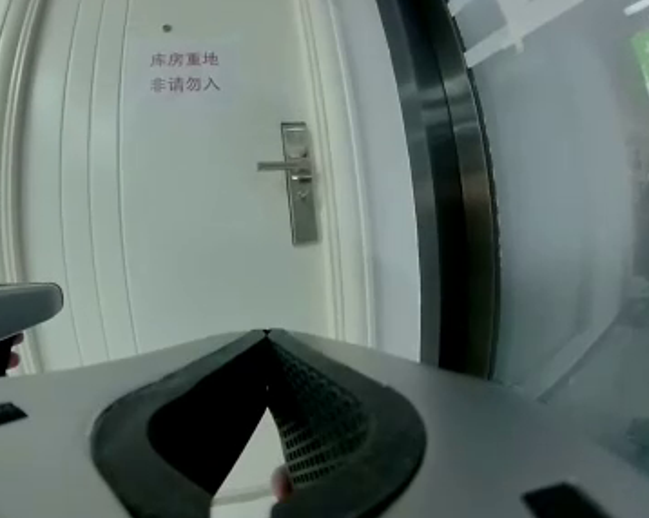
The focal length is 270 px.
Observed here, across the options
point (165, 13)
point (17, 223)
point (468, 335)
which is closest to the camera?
point (17, 223)

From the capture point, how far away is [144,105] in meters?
0.507

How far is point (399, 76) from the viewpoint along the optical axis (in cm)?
74.4

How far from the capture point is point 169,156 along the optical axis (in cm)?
55.7

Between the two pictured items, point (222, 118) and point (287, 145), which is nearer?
point (222, 118)

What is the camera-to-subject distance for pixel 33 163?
1.355 feet

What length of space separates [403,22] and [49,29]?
3.523 ft

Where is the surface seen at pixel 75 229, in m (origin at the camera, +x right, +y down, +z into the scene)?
(-0.588, -0.043, 0.490)

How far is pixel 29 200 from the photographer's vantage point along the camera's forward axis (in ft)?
1.397

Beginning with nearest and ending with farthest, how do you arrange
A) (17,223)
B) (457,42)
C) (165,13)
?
(17,223), (165,13), (457,42)

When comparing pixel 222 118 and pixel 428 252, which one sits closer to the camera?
pixel 222 118

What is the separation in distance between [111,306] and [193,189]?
1.185ft

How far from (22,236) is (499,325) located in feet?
4.282

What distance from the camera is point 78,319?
0.524 m

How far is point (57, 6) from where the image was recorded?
324 mm

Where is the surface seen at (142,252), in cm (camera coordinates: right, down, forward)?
(-42.9, 0.1, 56.8)

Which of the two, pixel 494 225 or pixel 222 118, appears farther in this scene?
pixel 494 225

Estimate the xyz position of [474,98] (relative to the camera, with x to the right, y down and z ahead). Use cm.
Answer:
(44.3, -42.4, 66.4)

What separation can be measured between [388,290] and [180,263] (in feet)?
1.882

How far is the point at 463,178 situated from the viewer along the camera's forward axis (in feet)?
2.567

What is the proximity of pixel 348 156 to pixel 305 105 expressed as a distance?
0.617ft

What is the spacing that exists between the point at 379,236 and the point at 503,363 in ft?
1.775

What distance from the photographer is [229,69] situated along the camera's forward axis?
57.6 cm
